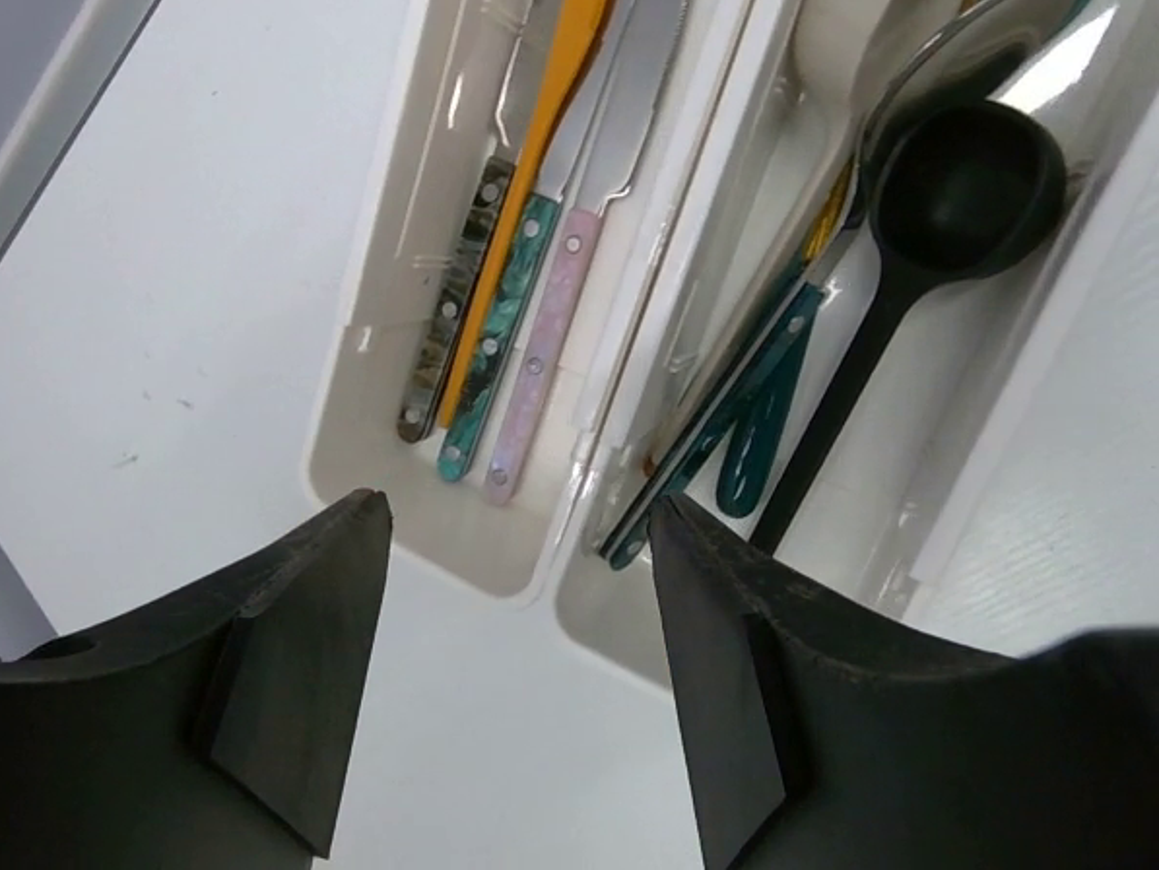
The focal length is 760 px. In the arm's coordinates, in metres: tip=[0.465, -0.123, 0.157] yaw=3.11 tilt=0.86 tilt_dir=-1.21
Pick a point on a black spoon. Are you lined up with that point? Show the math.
Black spoon: at (965, 191)
Going straight down, the gripper lands at: (641, 438)
Offset right in the picture ≈ 0.085 m
Offset up in the picture ≈ 0.070 m
Picture right, in the arm's axes = (cos(yaw), sin(yaw)) = (cos(3.11), sin(3.11)) = (-1.000, 0.032)
Picture up, in the arm's axes = (-sin(yaw), cos(yaw)) = (-0.032, -1.000)
Move = offset right × picture right + offset up × picture up = 0.085 × (-1.000, 0.032) + 0.070 × (-0.032, -1.000) = (-0.087, -0.067) m
Goal = tip + move = (0.465, -0.123) + (-0.087, -0.067) = (0.378, -0.190) m
Length of the move = √((-0.087)² + (-0.067)²) = 0.110 m
Lined up (within 0.02 m)? 0.110 ≥ 0.02, so no
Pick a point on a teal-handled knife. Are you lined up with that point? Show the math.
Teal-handled knife: at (499, 336)
Going straight down, the gripper lands at: (641, 438)
Offset right in the picture ≈ -0.065 m
Offset up in the picture ≈ 0.030 m
Picture right, in the arm's axes = (cos(yaw), sin(yaw)) = (cos(3.11), sin(3.11)) = (-1.000, 0.032)
Picture up, in the arm's axes = (-sin(yaw), cos(yaw)) = (-0.032, -1.000)
Move = offset right × picture right + offset up × picture up = -0.065 × (-1.000, 0.032) + 0.030 × (-0.032, -1.000) = (0.064, -0.032) m
Goal = tip + move = (0.465, -0.123) + (0.064, -0.032) = (0.529, -0.155) m
Length of the move = √(0.064² + (-0.032)²) = 0.072 m
Lined up (within 0.02 m)? 0.072 ≥ 0.02, so no
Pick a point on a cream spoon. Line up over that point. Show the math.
Cream spoon: at (882, 16)
Going straight down, the gripper lands at: (641, 438)
Offset right in the picture ≈ 0.063 m
Offset up in the picture ≈ 0.108 m
Picture right, in the arm's axes = (cos(yaw), sin(yaw)) = (cos(3.11), sin(3.11)) = (-1.000, 0.032)
Picture up, in the arm's axes = (-sin(yaw), cos(yaw)) = (-0.032, -1.000)
Move = offset right × picture right + offset up × picture up = 0.063 × (-1.000, 0.032) + 0.108 × (-0.032, -1.000) = (-0.066, -0.106) m
Goal = tip + move = (0.465, -0.123) + (-0.066, -0.106) = (0.399, -0.229) m
Length of the move = √((-0.066)² + (-0.106)²) = 0.125 m
Lined up before moving (within 0.02 m)? 0.125 ≥ 0.02, so no
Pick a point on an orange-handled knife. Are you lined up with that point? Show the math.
Orange-handled knife: at (558, 74)
Going straight down, the gripper lands at: (641, 438)
Offset right in the picture ≈ -0.038 m
Offset up in the picture ≈ 0.118 m
Picture right, in the arm's axes = (cos(yaw), sin(yaw)) = (cos(3.11), sin(3.11)) = (-1.000, 0.032)
Picture up, in the arm's axes = (-sin(yaw), cos(yaw)) = (-0.032, -1.000)
Move = offset right × picture right + offset up × picture up = -0.038 × (-1.000, 0.032) + 0.118 × (-0.032, -1.000) = (0.034, -0.119) m
Goal = tip + move = (0.465, -0.123) + (0.034, -0.119) = (0.499, -0.242) m
Length of the move = √(0.034² + (-0.119)²) = 0.124 m
Lined up (within 0.02 m)? 0.124 ≥ 0.02, so no
